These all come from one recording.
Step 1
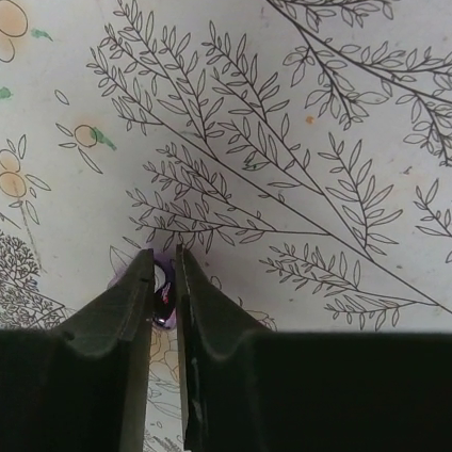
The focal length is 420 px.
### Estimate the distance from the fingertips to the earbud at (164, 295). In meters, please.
0.016

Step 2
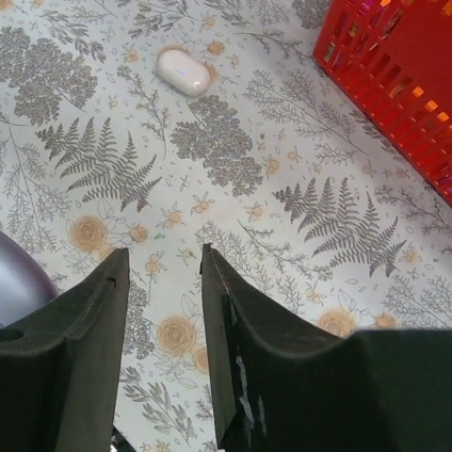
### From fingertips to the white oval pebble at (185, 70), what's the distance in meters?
0.383

